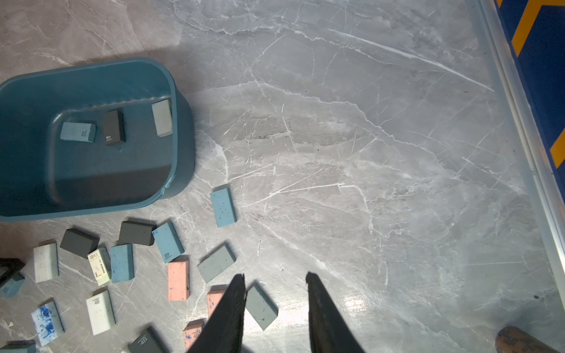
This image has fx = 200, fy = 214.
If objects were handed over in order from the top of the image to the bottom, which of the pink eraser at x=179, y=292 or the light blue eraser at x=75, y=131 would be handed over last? the pink eraser
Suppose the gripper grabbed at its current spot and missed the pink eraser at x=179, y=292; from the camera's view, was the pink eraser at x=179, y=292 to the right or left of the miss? left
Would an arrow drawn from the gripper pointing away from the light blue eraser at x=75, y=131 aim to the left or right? right
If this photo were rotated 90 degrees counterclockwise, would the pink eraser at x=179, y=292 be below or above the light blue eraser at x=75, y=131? above
